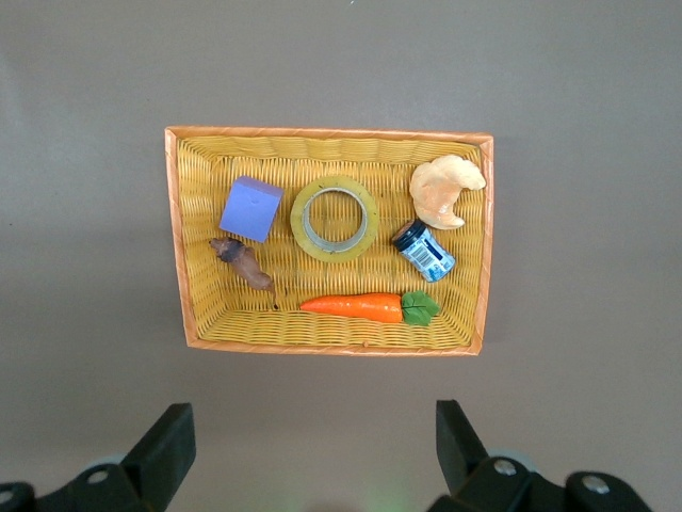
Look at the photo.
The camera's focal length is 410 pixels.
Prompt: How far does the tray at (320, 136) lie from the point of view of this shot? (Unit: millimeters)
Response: 488 mm.

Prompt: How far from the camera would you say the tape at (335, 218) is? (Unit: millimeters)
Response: 572 mm.

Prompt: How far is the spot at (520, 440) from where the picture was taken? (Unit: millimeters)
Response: 647 mm.

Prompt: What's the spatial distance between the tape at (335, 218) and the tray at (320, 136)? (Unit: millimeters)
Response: 124 mm.

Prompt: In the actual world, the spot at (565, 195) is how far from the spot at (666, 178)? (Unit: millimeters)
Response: 138 mm.

